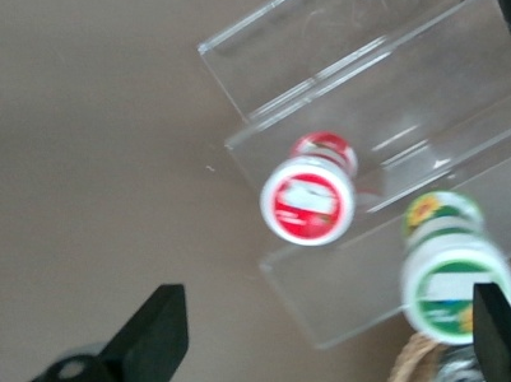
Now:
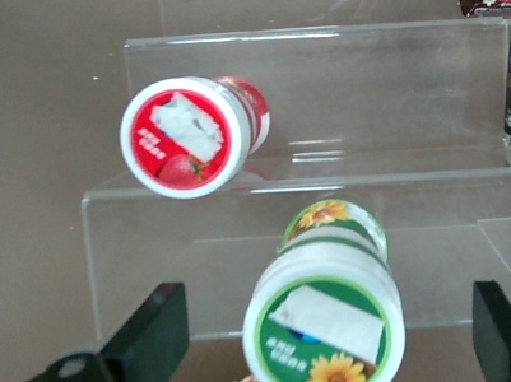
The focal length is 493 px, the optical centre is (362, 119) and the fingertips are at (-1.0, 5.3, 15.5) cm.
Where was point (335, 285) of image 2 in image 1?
[451, 265]
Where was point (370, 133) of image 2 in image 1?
[428, 125]
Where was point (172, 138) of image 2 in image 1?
[302, 208]
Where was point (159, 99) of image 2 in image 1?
[281, 188]
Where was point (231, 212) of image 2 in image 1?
[362, 230]
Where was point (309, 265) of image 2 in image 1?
[430, 260]
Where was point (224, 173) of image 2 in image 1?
[345, 214]
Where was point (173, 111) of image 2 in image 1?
[294, 192]
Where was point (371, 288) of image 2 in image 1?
[474, 257]
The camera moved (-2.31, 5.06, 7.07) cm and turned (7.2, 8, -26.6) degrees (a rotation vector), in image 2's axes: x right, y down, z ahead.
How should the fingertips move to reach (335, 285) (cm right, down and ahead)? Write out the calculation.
Match in image 1: (451, 265)
Lens distortion: small
Without the rotation = (451, 265) rotated by (-7.2, -8, 26.6) degrees = (294, 342)
Disparity in y = 342 − 285 = 57 px
Pixels from centre = 342 − 119 = 223 px
Depth = (focal length × move down − pixels from centre × move ahead) ÷ disparity = (493 × 5.06 − 223 × 7.07) ÷ 57 = (2494.58 − 1576.61) ÷ 57 = 917.97 ÷ 57 = 16.1 cm
Right of the camera = (x − centre x) × depth ÷ focal length = (335 − 362) × 16.1 ÷ 493 = -0.9 cm
Down from the camera = (y − centre y) × depth ÷ focal length = (285 − 119) × 16.1 ÷ 493 = 5.4 cm
From the fingertips = (right, down, depth) − fingertips = (-0.9, 5.4, 16.1) − (-1.0, 5.3, 15.5) = (0.1, 0.1, 0.6) cm
Is that point where the fingertips would close? yes
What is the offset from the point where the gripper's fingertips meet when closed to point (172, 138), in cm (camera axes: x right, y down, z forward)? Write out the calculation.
Match in image 1: (302, 208)
Lens distortion: small
Without the rotation = (302, 208) rotated by (-7.2, -8, 26.6) degrees = (179, 220)
Disparity in y = 220 − 138 = 82 px
Pixels from centre = 220 − 119 = 101 px
Depth = (focal length × move down − pixels from centre × move ahead) ÷ disparity = (493 × 5.06 − 101 × 7.07) ÷ 82 = (2494.58 − 714.07) ÷ 82 = 1780.51 ÷ 82 = 21.7 cm
Right of the camera = (x − centre x) × depth ÷ focal length = (172 − 362) × 21.7 ÷ 493 = -8.4 cm
Down from the camera = (y − centre y) × depth ÷ focal length = (138 − 119) × 21.7 ÷ 493 = 0.8 cm
From the fingertips = (right, down, depth) − fingertips = (-8.4, 0.8, 21.7) − (-1.0, 5.3, 15.5) = (-7.4, -4.5, 6.2) cm
Is that point where the fingertips would close? no
